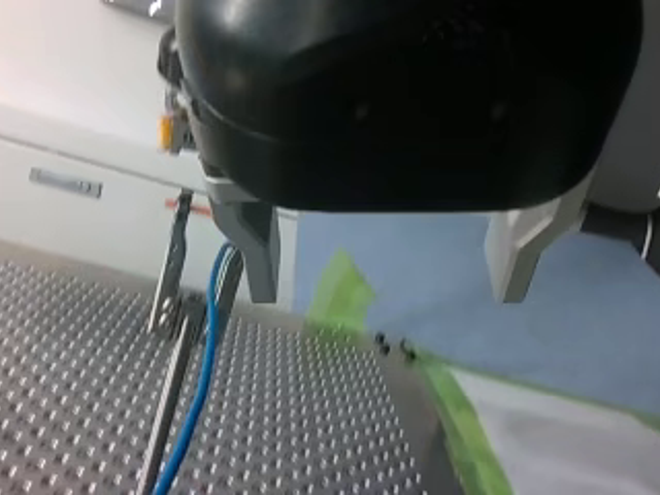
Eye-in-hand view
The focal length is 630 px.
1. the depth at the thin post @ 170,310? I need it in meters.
0.269 metres
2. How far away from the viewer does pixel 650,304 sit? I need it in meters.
1.008 metres
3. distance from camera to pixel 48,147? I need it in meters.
1.078 metres
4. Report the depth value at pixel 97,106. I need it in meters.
1.280 metres
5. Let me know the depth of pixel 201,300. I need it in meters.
0.276 metres
